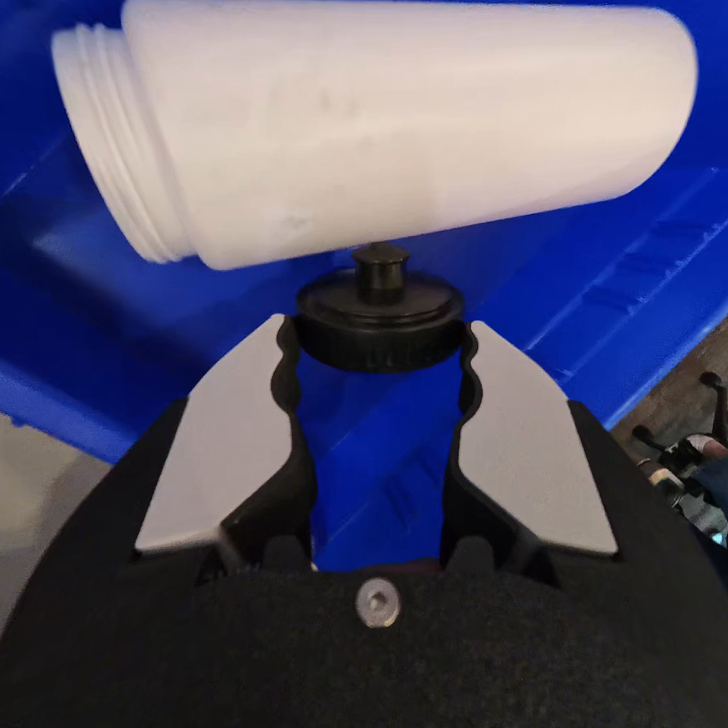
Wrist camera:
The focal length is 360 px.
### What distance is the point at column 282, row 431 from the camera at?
Roughly 8.1 centimeters

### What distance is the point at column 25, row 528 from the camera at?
Roughly 19.1 centimeters

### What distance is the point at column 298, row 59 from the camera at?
Roughly 9.2 centimeters

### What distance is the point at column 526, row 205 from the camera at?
Roughly 13.4 centimeters

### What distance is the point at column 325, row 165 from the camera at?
Roughly 10.0 centimeters

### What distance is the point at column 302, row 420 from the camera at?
Roughly 21.4 centimeters

